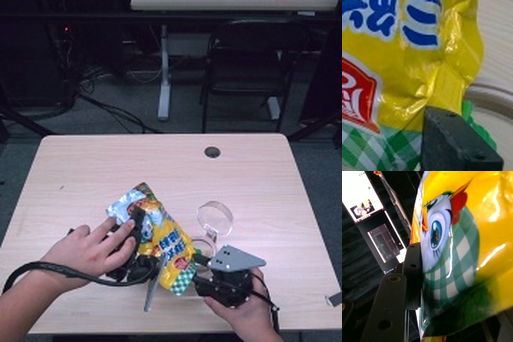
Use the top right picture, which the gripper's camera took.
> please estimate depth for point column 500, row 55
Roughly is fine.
0.33 meters
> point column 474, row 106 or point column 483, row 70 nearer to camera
point column 474, row 106
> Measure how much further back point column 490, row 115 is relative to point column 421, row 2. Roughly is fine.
0.06 meters
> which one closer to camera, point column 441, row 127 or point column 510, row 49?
point column 441, row 127
